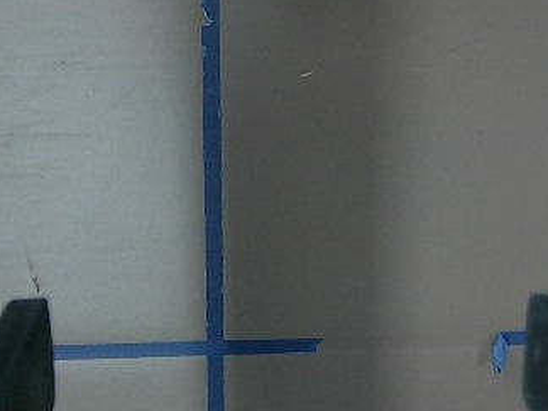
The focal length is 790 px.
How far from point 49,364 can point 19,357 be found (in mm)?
22

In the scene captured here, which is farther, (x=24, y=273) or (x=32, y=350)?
(x=24, y=273)

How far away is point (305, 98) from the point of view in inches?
16.73

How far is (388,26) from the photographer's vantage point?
1.358 ft

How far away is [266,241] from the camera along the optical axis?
454 millimetres

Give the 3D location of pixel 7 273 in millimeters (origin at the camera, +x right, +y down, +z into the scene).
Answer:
(-151, 38, 447)

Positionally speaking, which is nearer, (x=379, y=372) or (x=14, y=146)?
(x=14, y=146)

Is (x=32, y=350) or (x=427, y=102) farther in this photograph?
(x=427, y=102)

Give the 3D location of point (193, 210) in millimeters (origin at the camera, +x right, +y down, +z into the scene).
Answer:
(-45, 3, 443)

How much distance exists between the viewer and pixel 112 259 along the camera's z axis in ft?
1.477

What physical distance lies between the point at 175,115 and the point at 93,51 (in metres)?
0.055

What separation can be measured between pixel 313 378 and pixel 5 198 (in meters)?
0.210

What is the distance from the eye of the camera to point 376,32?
16.34 inches

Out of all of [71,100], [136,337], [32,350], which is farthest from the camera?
[136,337]

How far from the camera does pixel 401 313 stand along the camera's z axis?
0.479 m

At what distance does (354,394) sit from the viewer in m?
0.498

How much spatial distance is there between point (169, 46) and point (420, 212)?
169 mm

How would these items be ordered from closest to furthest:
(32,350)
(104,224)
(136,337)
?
(32,350), (104,224), (136,337)

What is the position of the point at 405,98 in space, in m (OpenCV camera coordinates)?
(0.071, -0.058, 0.430)

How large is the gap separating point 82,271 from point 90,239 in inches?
0.82

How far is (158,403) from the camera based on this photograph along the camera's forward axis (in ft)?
1.603

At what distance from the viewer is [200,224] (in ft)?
1.466

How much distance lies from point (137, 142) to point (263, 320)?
0.130m
